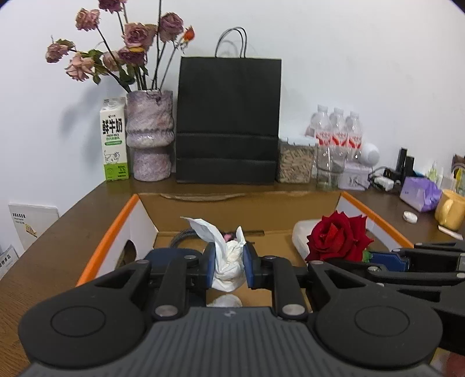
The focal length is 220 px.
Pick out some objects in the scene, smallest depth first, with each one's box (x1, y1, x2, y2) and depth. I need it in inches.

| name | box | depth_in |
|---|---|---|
| red rose | [305, 211, 373, 262] | 6.2 |
| dried pink rose | [65, 52, 94, 81] | 12.9 |
| dried pink rose | [123, 23, 157, 51] | 13.0 |
| cardboard box | [78, 191, 412, 306] | 13.2 |
| dried pink rose | [159, 13, 184, 42] | 13.7 |
| dried pink rose | [118, 47, 145, 66] | 14.0 |
| dried pink rose | [102, 51, 124, 72] | 16.9 |
| marbled ceramic vase | [126, 91, 175, 182] | 19.3 |
| milk carton | [100, 97, 129, 181] | 19.7 |
| clear food container | [277, 136, 316, 183] | 21.8 |
| clear plastic bottle | [305, 105, 332, 145] | 23.3 |
| clear plastic bottle | [346, 111, 363, 150] | 23.7 |
| clear plastic bottle | [330, 108, 348, 147] | 23.7 |

